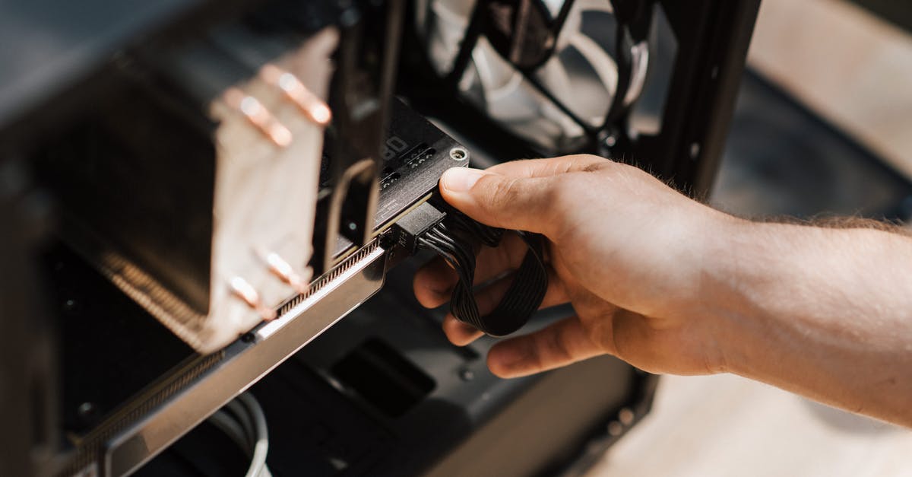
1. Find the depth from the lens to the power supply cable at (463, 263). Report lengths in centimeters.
roughly 66.7 centimetres
